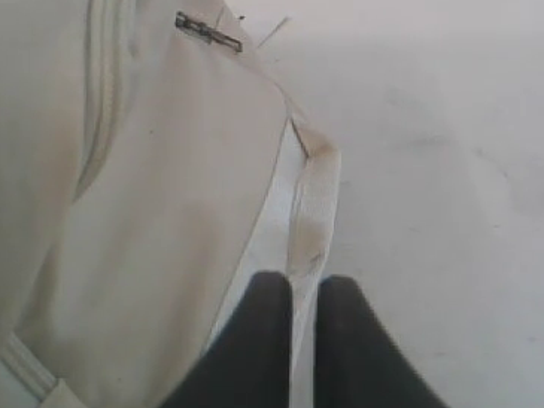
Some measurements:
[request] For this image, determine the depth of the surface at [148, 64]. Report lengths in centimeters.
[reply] 20.2cm
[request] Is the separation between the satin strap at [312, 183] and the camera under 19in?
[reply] yes
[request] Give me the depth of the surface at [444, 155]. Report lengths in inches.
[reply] 15.1in
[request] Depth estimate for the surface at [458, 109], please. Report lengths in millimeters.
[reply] 413mm
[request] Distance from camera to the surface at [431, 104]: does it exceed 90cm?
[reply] no
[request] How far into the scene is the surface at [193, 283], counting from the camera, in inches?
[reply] 10.9in
